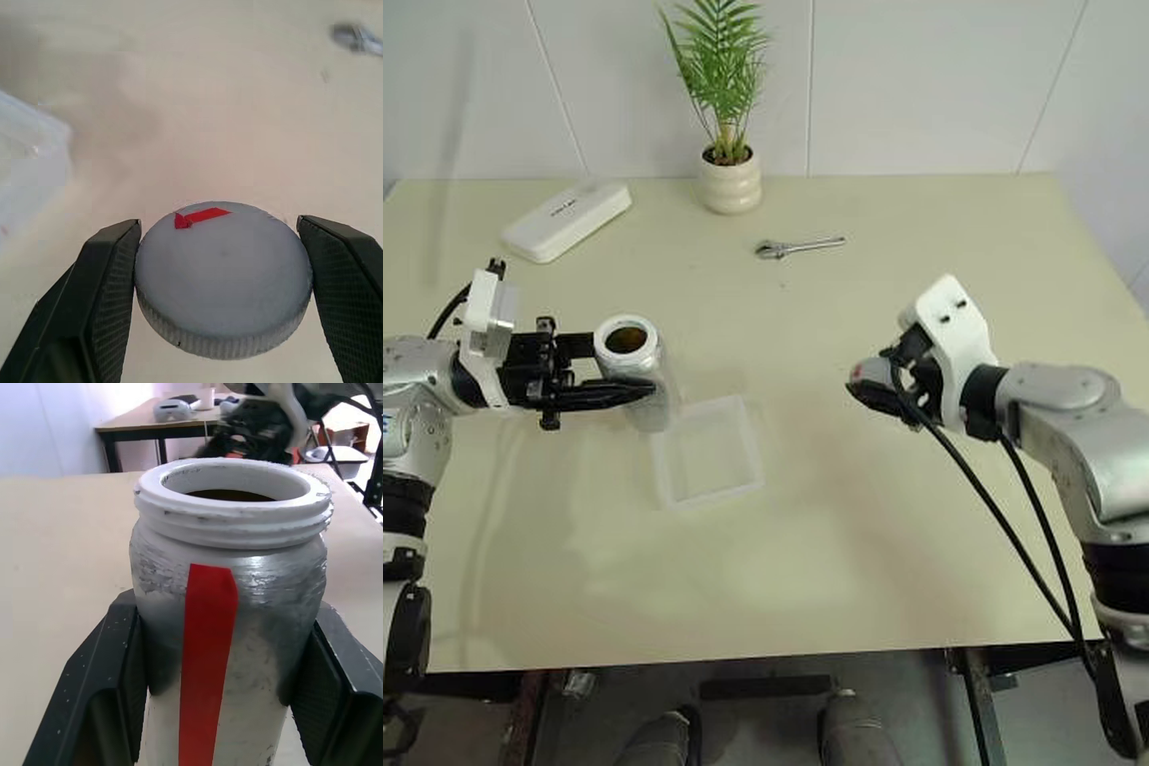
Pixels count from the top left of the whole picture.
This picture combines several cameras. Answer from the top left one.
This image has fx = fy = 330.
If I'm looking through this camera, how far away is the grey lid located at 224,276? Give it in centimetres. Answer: 8.5 cm.
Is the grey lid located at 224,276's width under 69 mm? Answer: Yes.
